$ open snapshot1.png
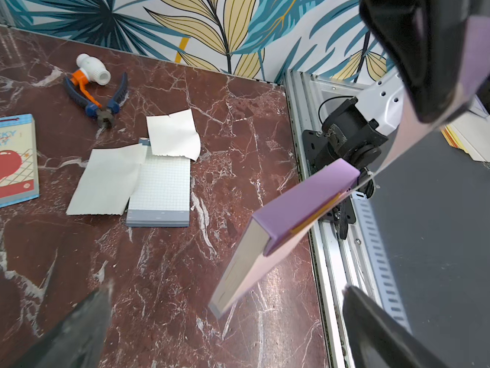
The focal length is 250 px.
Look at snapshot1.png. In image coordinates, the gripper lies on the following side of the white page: right.
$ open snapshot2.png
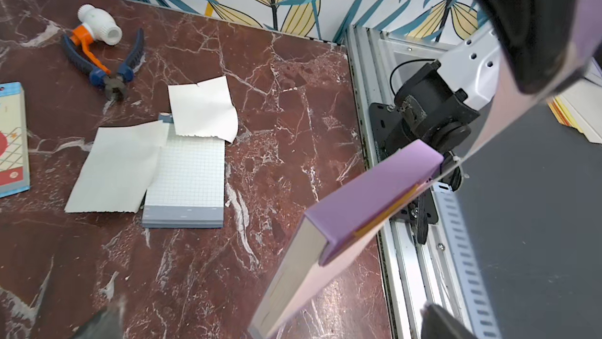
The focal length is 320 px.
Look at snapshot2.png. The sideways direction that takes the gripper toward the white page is left.
